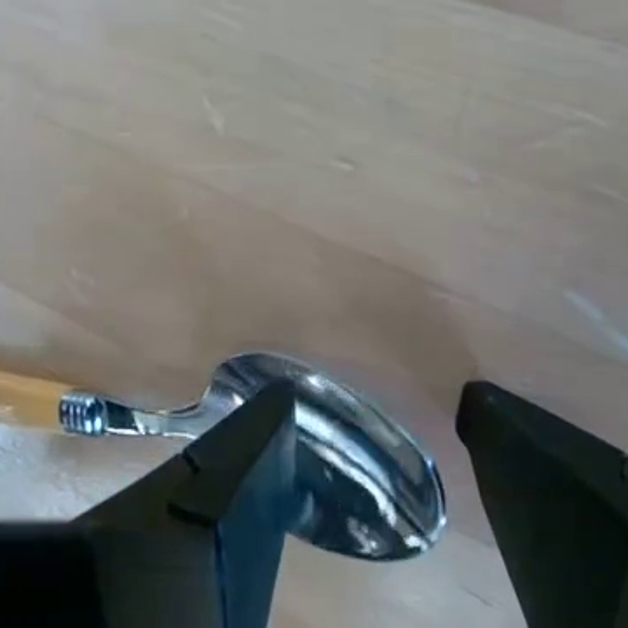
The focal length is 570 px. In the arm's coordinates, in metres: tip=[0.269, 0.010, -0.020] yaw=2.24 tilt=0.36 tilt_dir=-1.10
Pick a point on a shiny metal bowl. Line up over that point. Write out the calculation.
Shiny metal bowl: at (341, 463)
Where the gripper would land: (392, 406)
Gap right in the image ≈ -0.009 m
Gap up in the image ≈ -0.011 m
Image right, in the arm's axes = (cos(yaw), sin(yaw)) = (cos(2.24), sin(2.24)) = (-0.620, 0.784)
Image up, in the arm's axes = (-sin(yaw), cos(yaw)) = (-0.784, -0.620)
Move = gap right × image right + gap up × image up = -0.009 × (-0.620, 0.784) + (-0.011) × (-0.784, -0.620) = (0.014, 0.000) m
Target = tip + move = (0.269, 0.010) + (0.014, 0.000) = (0.283, 0.010) m
Length of the move = √(0.014² + 0.000²) = 0.014 m
Lined up before the move (within 0.02 m)? 0.014 < 0.02, so yes
